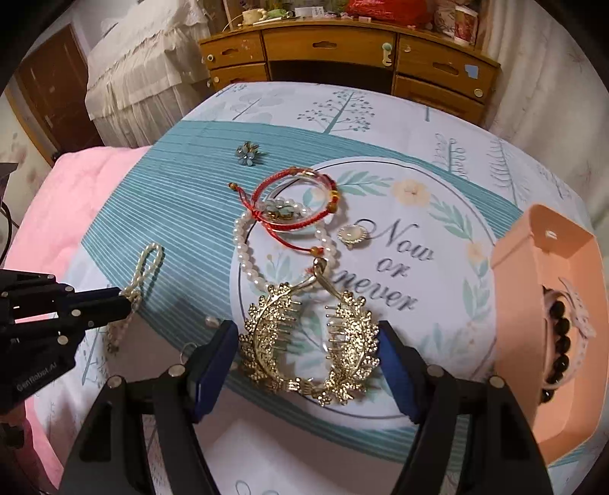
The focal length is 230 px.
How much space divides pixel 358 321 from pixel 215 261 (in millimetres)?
105

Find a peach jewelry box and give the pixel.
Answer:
(548, 324)

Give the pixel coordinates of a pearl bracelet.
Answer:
(243, 248)

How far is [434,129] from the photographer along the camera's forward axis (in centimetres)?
20.7

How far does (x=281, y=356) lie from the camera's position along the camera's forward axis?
0.125 metres

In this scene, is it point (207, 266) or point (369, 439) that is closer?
point (369, 439)

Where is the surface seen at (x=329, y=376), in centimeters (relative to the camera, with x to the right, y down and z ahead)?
(1.2, 5.7, 10.7)

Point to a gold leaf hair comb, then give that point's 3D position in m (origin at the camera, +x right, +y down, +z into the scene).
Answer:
(310,342), at (0.003, 0.046, 0.127)

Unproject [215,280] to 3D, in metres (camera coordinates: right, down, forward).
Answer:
(-0.062, 0.013, 0.150)

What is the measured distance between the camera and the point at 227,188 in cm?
18.8

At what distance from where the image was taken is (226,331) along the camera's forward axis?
10.0 cm

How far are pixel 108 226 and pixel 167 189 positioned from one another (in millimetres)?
91

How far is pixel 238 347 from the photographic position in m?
0.116

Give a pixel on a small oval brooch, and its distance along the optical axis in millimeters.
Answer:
(351, 235), 150 millimeters

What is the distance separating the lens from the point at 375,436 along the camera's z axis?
0.324 ft

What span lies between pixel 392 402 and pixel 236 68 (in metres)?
1.150

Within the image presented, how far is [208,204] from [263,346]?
130mm

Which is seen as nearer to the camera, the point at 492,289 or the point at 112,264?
the point at 492,289

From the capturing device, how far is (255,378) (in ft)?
0.358

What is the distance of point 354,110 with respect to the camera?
229 mm

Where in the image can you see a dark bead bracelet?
[560,342]

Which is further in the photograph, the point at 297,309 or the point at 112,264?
the point at 112,264

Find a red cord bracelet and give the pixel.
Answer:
(295, 205)
